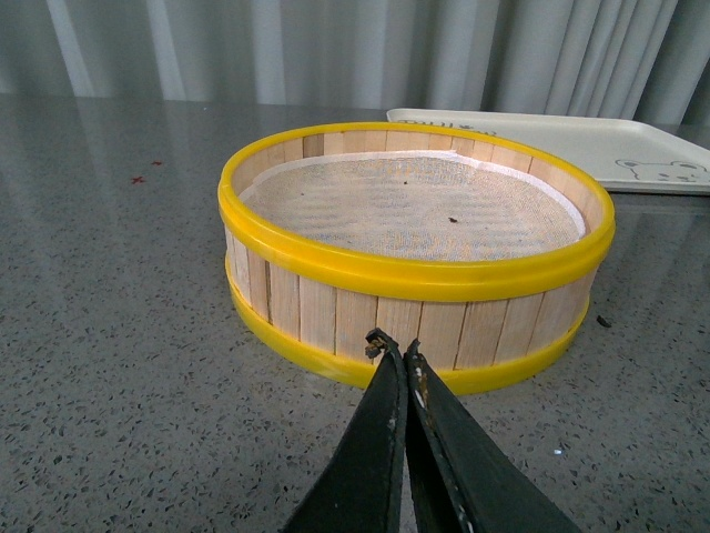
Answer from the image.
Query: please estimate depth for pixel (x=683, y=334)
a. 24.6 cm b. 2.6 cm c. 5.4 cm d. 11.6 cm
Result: a
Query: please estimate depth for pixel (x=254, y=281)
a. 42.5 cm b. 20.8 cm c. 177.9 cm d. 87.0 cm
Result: b
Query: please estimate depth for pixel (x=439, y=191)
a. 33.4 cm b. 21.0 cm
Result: a
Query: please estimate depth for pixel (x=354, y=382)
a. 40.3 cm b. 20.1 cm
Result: b
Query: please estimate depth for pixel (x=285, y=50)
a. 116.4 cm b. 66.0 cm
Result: b
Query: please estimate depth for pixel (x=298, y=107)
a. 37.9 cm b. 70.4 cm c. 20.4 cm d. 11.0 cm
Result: b
